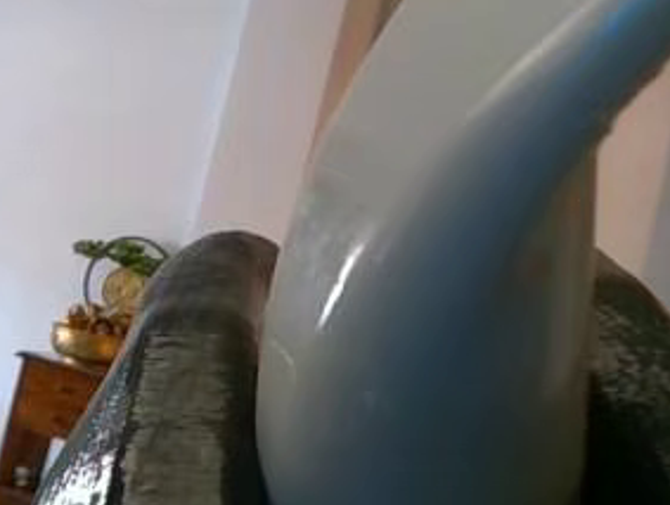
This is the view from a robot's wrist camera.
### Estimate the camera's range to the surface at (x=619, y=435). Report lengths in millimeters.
65 mm.

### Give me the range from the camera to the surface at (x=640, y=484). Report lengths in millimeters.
63 mm.

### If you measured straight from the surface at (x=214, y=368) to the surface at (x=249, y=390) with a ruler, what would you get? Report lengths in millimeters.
3 mm.

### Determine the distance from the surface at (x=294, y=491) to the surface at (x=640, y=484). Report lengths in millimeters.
22 mm.

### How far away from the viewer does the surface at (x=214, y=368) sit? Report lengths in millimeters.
67 mm.

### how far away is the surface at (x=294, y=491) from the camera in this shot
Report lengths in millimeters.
60 mm.

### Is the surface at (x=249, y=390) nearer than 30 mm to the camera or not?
Nope.

